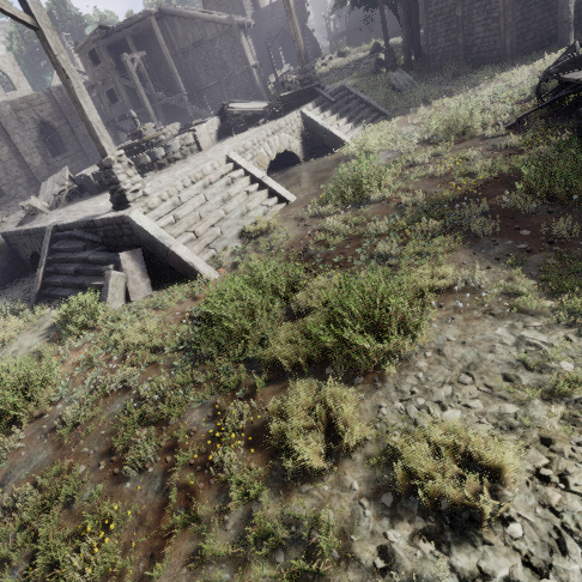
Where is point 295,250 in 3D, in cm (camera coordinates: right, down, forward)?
(5, -84, 790)

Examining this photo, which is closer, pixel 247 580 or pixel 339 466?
pixel 247 580

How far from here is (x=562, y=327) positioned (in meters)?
4.22

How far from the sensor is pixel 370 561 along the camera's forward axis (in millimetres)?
2910

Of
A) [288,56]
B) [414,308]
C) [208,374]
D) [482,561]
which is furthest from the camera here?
[288,56]

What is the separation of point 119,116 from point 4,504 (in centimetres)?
3232

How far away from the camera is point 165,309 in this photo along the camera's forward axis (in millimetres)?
7233

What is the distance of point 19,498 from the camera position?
13.6ft

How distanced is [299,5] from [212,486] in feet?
148

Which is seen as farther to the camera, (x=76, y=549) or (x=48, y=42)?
(x=48, y=42)

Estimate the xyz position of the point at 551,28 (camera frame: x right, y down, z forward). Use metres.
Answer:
(10.89, -11.14, 17.01)

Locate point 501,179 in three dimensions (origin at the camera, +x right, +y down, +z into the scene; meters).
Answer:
(3.92, -2.13, 7.59)

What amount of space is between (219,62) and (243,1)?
1467cm

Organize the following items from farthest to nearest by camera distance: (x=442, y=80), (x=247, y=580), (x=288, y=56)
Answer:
(x=288, y=56), (x=442, y=80), (x=247, y=580)

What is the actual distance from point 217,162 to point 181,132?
27.9ft

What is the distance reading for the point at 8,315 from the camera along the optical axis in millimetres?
9327

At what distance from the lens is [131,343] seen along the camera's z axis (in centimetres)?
641

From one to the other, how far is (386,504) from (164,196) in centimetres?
784

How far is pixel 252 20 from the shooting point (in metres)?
29.7

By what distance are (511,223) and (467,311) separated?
2.25 m

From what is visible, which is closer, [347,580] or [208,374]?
[347,580]

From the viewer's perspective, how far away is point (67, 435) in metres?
5.02

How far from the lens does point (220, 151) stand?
11905mm
